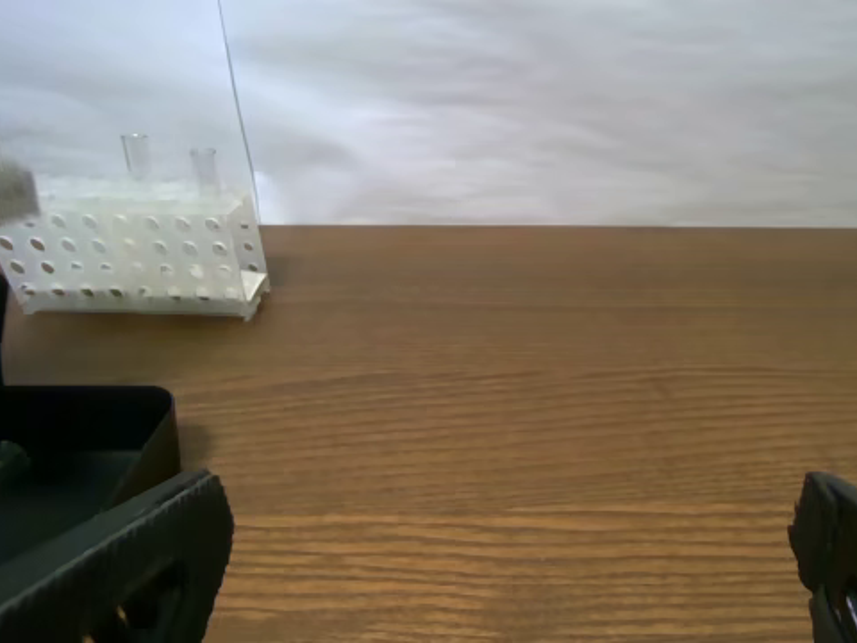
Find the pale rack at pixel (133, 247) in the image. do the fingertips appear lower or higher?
lower
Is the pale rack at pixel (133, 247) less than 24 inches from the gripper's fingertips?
yes
